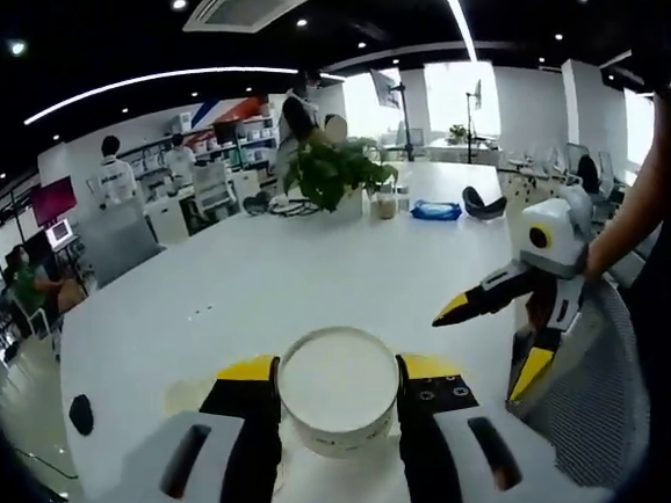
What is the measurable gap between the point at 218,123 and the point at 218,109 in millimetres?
2127

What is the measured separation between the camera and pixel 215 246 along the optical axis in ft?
2.79

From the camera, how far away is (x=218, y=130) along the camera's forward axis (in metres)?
3.40

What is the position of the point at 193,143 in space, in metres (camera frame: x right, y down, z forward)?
(-3.182, -2.387, 4.417)

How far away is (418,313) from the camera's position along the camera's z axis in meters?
0.42

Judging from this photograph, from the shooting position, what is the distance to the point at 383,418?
80 mm

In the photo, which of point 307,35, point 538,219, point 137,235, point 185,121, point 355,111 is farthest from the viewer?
point 355,111

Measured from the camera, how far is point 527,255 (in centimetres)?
20.5

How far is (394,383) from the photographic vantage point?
3.29 inches

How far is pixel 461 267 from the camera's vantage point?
52.4 cm

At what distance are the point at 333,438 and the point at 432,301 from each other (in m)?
0.41

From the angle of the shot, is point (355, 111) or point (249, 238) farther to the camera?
point (355, 111)

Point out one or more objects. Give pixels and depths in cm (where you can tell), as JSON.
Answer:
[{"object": "white paper cup", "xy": [339, 410], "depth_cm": 7.9}, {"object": "mesh chair", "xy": [593, 399]}, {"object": "potted plant", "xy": [333, 173], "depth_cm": 73.4}]

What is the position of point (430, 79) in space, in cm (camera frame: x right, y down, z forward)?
(220.1, -394.5, 432.2)

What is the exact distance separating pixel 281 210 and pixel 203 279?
562mm

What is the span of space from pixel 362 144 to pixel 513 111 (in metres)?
5.33

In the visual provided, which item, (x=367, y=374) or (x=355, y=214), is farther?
(x=355, y=214)

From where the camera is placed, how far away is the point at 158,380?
31.7 centimetres
